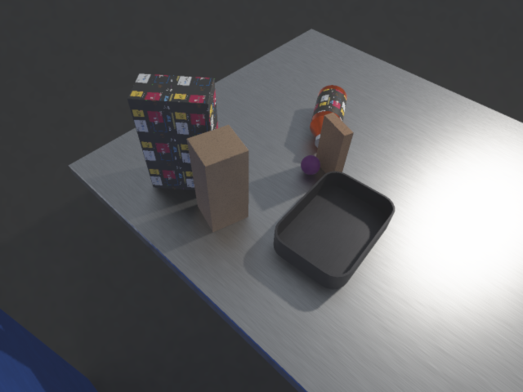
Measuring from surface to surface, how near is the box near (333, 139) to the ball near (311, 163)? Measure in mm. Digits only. 8
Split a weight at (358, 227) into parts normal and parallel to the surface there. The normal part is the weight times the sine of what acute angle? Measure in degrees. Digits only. 90
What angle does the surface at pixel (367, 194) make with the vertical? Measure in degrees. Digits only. 0
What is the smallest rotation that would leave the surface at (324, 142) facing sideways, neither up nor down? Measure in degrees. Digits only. 0
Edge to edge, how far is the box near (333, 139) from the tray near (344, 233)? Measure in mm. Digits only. 11
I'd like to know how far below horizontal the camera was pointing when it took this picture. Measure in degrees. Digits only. 51
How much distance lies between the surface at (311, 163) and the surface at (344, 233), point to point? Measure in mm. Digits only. 155
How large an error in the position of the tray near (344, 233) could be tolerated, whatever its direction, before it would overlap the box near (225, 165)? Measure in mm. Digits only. 65
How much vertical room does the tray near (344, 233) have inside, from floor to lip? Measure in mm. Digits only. 39
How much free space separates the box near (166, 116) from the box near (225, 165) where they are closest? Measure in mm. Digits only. 16
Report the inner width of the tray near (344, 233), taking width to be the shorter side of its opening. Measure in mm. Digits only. 138
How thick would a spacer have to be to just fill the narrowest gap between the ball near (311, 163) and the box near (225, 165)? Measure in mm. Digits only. 145
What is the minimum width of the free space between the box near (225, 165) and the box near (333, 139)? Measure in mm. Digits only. 191
